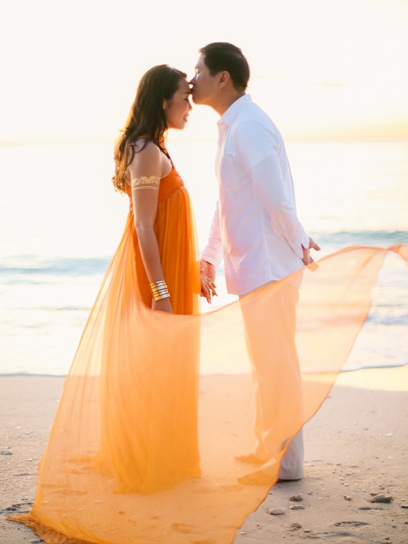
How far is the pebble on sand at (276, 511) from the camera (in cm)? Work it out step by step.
Endpoints: (268, 511), (285, 511)
Real size ~ 7.9 cm
Apparent size = 285 - 268 = 17 px
Focal length ~ 580 px
Depth = focal length * real size / apparent size = 580 * 7.9 / 17 = 269.5 cm
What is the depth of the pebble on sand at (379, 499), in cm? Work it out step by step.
Endpoints: (369, 500), (393, 500)
Real size ~ 11.2 cm
Apparent size = 393 - 369 = 24 px
Depth = focal length * real size / apparent size = 580 * 11.2 / 24 = 270.7 cm
